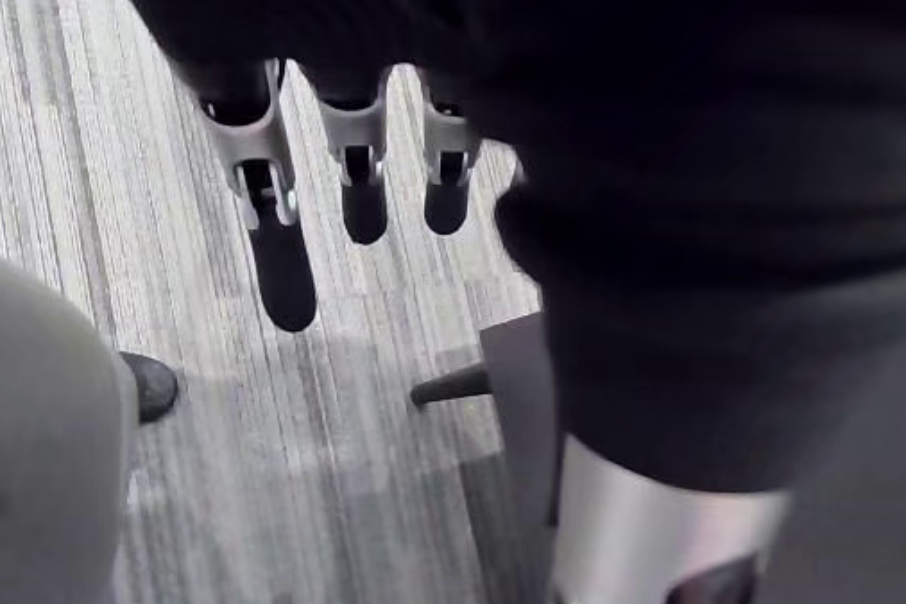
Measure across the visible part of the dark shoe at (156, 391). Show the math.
True size: about 5.7 cm
Edge pixels: (146, 358), (163, 414)
Size in the image = sqrt((163 - 146)^2 + (414 - 358)^2) = 59 px
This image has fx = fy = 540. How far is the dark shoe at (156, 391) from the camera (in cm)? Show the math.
Distance = focal length * true size / size in the image = 540 * 5.7 / 59 = 52.2 cm
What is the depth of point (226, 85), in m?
0.101
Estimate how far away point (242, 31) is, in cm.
8.0
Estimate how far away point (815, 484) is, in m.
0.239
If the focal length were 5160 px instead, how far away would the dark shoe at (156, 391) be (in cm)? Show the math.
Distance = focal length * true size / size in the image = 5160 * 5.7 / 59 = 498.5 cm
